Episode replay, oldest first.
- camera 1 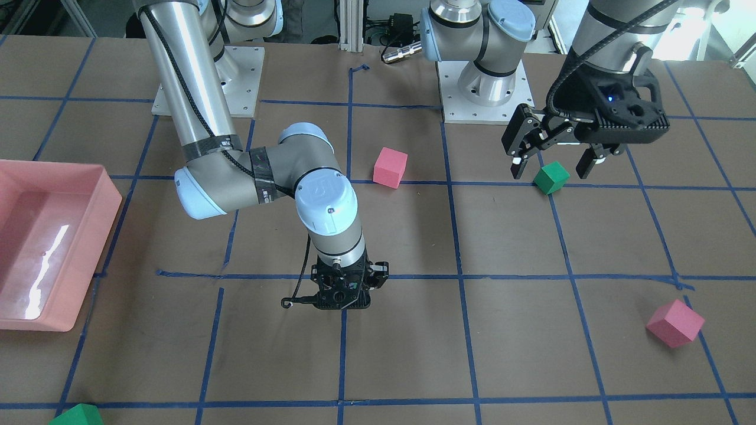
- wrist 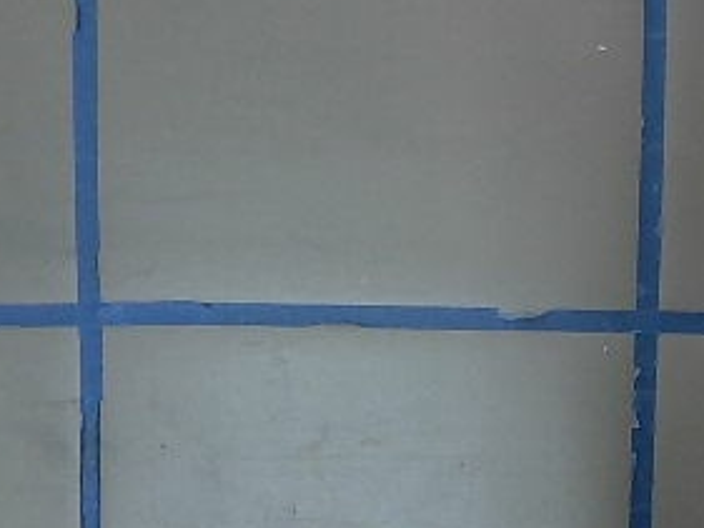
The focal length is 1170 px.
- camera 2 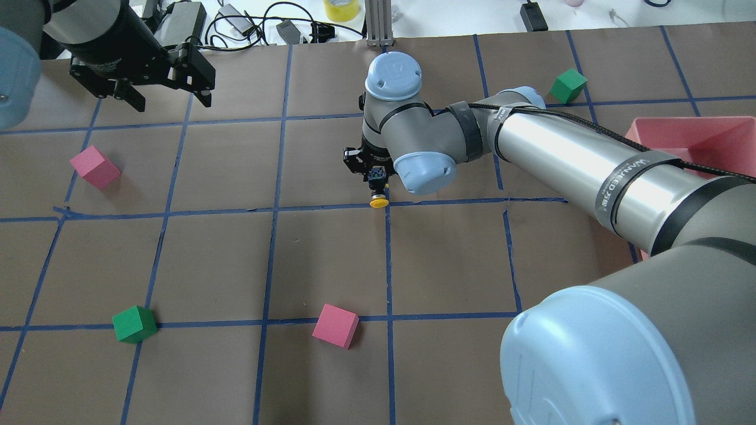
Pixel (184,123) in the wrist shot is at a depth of 517 millimeters.
